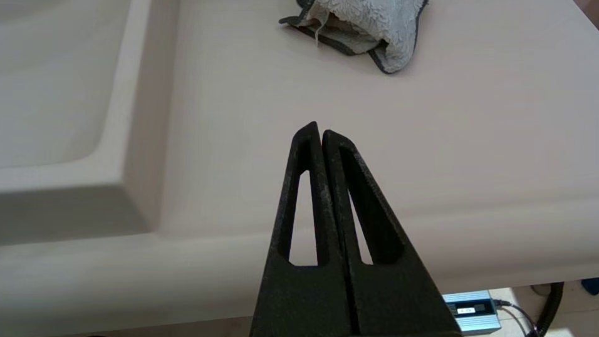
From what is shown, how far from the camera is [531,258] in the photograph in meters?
0.26

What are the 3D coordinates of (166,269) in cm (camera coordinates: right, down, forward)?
(-7.6, 5.7, 22.8)

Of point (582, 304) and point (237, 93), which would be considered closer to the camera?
point (237, 93)

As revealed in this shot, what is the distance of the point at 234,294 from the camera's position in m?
0.23

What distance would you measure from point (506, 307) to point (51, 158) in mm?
1106

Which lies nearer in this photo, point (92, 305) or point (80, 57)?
point (92, 305)

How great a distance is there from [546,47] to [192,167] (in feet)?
1.01

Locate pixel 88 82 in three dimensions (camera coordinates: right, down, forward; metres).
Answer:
(-0.178, -0.073, 0.330)

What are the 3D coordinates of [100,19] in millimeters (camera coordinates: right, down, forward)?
(-188, -140, 367)

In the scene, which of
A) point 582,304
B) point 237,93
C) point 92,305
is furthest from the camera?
point 582,304

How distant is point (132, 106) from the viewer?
0.22m

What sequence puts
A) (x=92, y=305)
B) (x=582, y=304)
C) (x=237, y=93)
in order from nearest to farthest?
(x=92, y=305) < (x=237, y=93) < (x=582, y=304)

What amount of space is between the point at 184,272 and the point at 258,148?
9.3 centimetres

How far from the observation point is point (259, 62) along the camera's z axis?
1.037 ft

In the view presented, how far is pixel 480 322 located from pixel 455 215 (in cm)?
91.0

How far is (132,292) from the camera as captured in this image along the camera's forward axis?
22.7cm

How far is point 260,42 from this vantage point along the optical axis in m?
0.33

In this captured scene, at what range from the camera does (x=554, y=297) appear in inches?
41.85

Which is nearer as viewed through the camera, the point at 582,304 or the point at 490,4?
the point at 490,4

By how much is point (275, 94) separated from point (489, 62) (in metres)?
0.18

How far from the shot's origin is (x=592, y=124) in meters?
0.29

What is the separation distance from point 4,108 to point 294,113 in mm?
249

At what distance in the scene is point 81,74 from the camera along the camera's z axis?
338 mm
